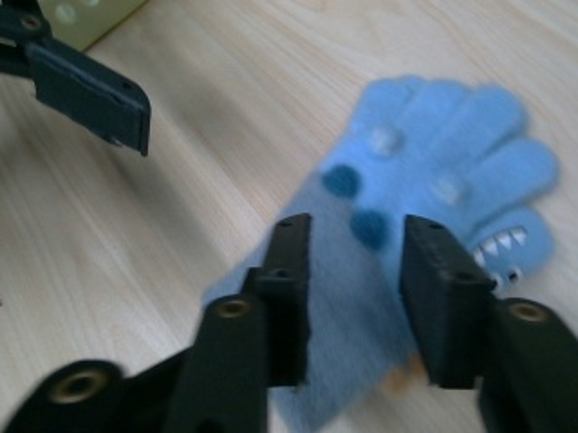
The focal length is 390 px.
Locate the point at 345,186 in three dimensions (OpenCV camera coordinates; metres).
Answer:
(0.022, -0.011, 0.147)

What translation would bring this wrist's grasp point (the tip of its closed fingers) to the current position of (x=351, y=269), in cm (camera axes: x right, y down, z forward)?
(0.5, 1.0, 2.3)

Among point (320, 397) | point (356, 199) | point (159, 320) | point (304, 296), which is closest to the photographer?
point (304, 296)

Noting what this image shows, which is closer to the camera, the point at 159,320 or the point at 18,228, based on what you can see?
the point at 159,320

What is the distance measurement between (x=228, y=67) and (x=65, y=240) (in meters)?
0.115

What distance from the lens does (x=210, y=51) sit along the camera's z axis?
20.4cm

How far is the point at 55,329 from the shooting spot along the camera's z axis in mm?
182

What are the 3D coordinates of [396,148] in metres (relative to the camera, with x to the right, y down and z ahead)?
(0.042, -0.026, 0.150)

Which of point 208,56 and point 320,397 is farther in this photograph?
point 208,56

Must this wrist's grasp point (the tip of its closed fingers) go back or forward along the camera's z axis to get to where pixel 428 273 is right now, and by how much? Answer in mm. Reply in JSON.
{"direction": "back", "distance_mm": 32}

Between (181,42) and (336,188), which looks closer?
(336,188)

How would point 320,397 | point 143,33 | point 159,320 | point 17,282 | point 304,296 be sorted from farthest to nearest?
point 143,33, point 17,282, point 159,320, point 320,397, point 304,296

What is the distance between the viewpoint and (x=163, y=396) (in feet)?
0.208

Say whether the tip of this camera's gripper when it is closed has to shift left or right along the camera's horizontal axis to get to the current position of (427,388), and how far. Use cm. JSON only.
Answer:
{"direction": "right", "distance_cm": 3.1}

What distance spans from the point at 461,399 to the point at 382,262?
0.053 metres

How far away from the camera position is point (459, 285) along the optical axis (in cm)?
6.9

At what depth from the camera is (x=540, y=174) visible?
13.3 centimetres

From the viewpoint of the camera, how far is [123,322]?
6.79 inches

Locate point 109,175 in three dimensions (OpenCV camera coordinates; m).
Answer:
(-0.088, -0.020, 0.198)

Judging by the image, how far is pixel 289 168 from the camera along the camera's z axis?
171 mm

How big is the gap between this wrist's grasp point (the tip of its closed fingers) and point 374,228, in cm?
3.1

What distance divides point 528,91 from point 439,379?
0.130 m

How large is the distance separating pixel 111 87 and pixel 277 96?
7.8 centimetres

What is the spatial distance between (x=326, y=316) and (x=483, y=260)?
0.057 meters

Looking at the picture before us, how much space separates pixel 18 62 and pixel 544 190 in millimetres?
184

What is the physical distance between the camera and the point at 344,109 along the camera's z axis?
172mm

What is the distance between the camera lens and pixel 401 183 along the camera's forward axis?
144 millimetres
